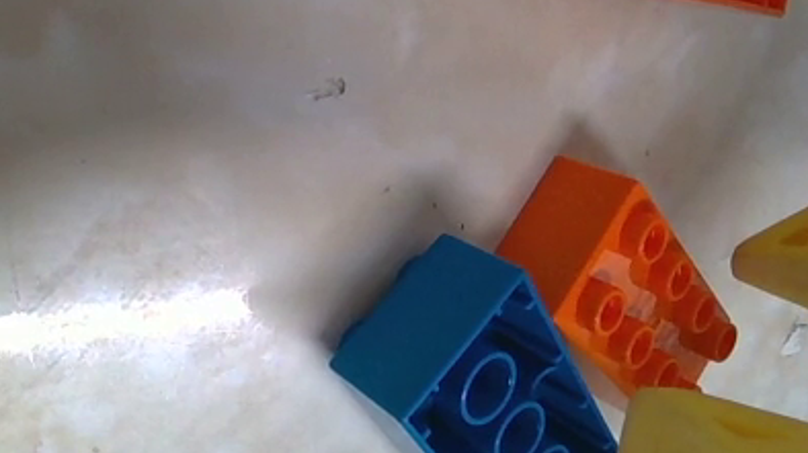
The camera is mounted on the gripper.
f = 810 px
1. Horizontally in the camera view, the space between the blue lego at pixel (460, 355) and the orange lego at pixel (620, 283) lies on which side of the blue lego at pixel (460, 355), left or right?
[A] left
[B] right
[B]
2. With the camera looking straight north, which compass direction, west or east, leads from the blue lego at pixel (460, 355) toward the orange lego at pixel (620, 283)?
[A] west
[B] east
[B]
